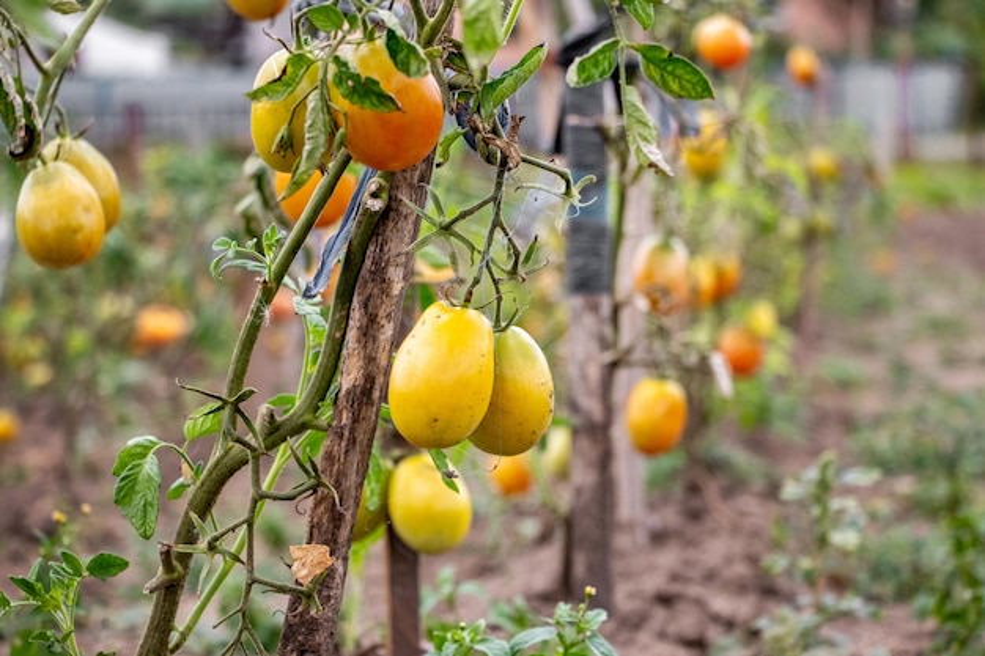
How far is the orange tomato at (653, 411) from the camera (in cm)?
275.6
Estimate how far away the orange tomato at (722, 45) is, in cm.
313.2
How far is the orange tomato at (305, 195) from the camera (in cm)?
164.5
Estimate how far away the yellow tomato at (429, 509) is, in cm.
192.3
